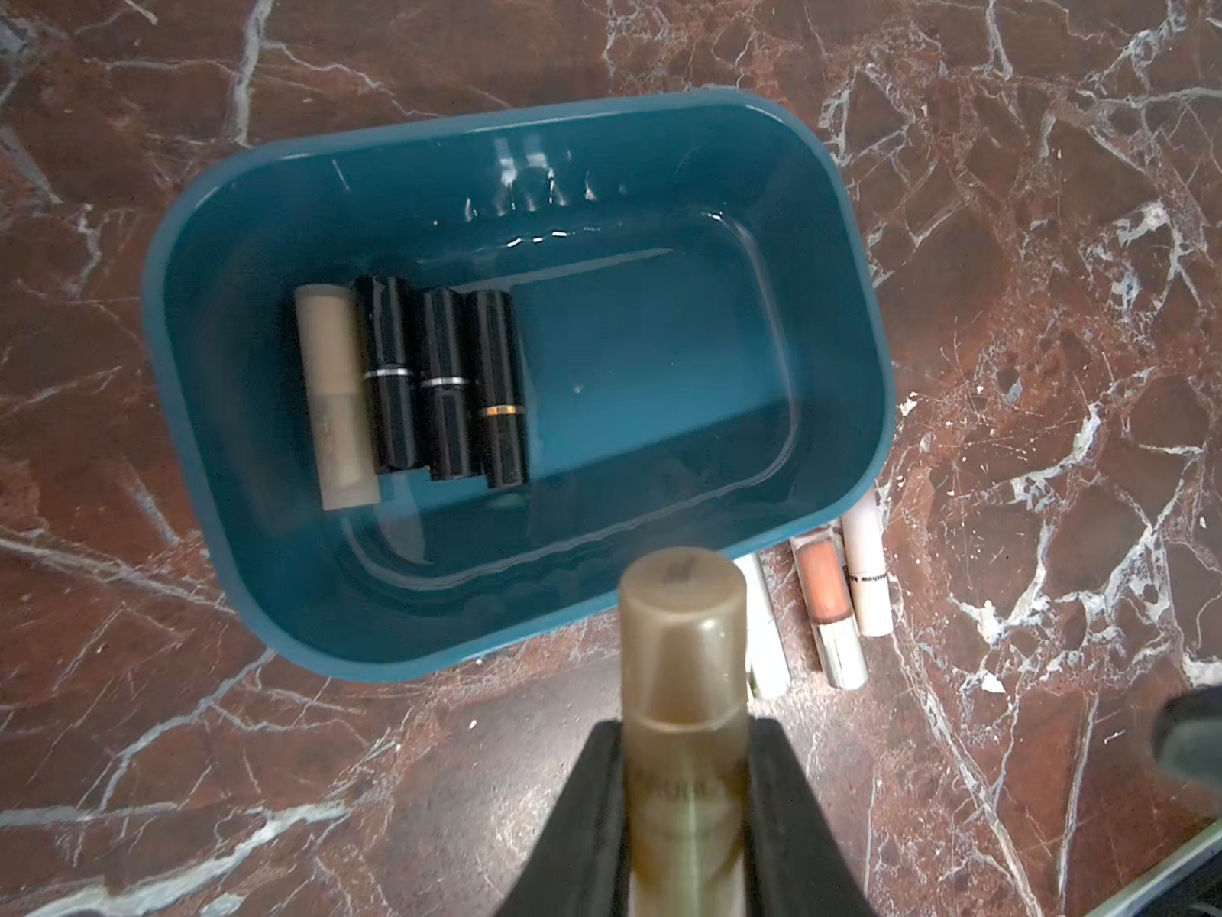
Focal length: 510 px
[request] What's the camera depth reading for the storage box seen at x=165, y=333? Report lengths in mm. Number only.
[reply] 155
[request] Width across the storage box seen at x=165, y=333, please. Report lengths in mm. Number only.
[reply] 170
[request] What distance separates the taupe lipstick seen at x=682, y=636 from the camera? Report lengths in mm. Number only.
[reply] 70
[request] what length is the storage box seen at x=165, y=333
Report lengths in mm. Number only.
[reply] 248
[request] How far is it from the taupe lipstick seen at x=682, y=636 over to the storage box seen at x=165, y=333? Report lengths in mm. Number only.
[reply] 187
